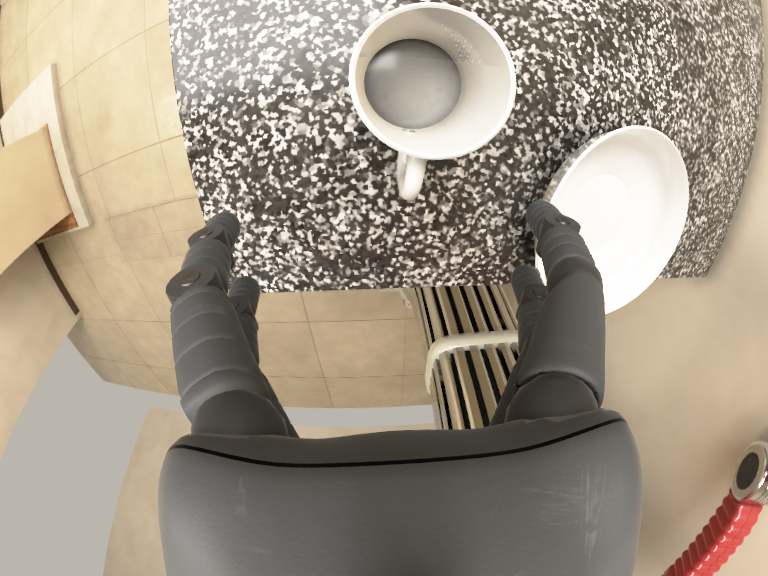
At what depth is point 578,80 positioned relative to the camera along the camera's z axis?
178 mm

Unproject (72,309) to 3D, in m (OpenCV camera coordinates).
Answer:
(-2.557, 0.177, 1.436)

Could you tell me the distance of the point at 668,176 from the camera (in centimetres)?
19.4

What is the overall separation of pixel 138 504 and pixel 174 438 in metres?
0.857

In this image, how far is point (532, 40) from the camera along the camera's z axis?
0.161 m

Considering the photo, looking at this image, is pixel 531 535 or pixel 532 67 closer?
pixel 531 535

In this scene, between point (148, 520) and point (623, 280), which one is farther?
point (148, 520)

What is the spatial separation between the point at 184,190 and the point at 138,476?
285.6cm

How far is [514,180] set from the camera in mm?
244

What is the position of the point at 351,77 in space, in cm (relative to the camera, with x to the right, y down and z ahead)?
(-1.6, -10.1, 11.6)

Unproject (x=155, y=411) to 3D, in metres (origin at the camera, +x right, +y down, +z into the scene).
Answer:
(-2.554, 1.380, 2.390)

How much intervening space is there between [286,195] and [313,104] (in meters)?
0.086

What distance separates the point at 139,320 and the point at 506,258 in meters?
2.302

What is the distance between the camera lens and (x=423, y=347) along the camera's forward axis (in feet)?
2.624

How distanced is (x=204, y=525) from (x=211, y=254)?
8.4 cm

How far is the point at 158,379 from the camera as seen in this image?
80.93 inches

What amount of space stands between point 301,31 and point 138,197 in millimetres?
1511

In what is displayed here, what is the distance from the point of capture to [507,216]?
268mm

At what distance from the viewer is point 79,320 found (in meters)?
1.593

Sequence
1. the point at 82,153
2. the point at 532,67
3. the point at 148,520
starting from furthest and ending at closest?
1. the point at 148,520
2. the point at 82,153
3. the point at 532,67

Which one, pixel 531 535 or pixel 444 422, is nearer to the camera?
pixel 531 535

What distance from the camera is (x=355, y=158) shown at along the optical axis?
0.758 feet

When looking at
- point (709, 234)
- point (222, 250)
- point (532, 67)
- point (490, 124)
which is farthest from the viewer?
point (709, 234)
